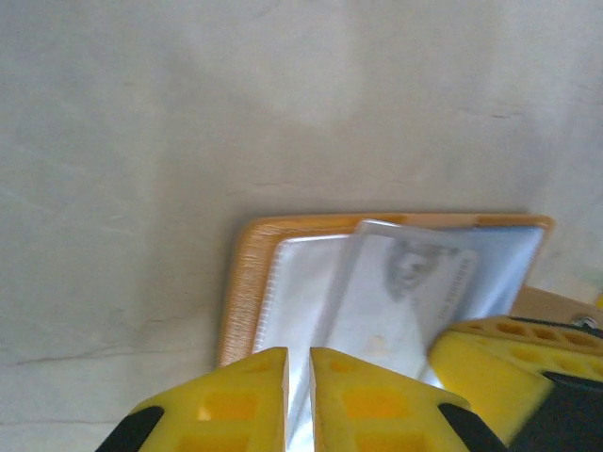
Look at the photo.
- the grey-white credit card near (405, 283) camera range: 13.0 cm
- camera-to-spot at pixel (100, 295) distance: 8.2 cm
- the spot at pixel (198, 232) camera range: 8.8 cm
